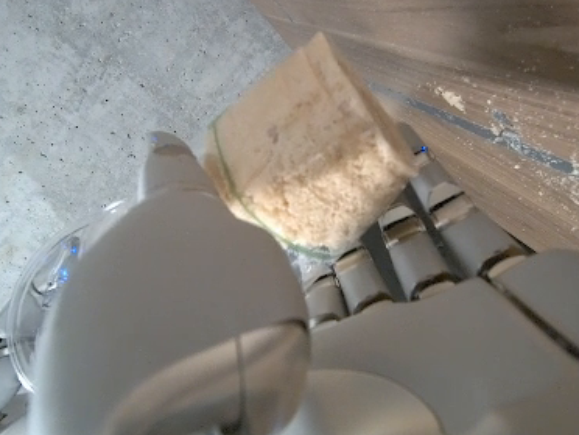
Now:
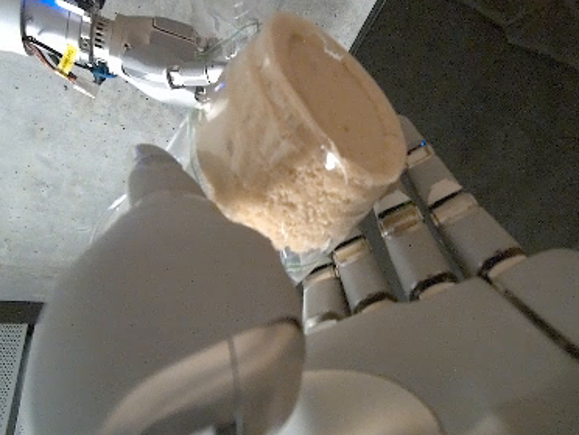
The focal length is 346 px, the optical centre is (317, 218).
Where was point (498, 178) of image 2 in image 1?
hidden
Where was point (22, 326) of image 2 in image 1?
out of view
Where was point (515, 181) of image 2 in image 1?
hidden
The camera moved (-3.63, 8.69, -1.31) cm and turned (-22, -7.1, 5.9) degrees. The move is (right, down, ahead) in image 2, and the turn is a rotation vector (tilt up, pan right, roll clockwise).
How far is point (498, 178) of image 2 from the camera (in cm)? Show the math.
Same point in image 1: hidden, so can't triangulate
Estimated depth ~ 53.3 cm
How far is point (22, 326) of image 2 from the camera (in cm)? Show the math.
Same point in image 1: out of view, so can't triangulate
Estimated depth ~ 118.7 cm
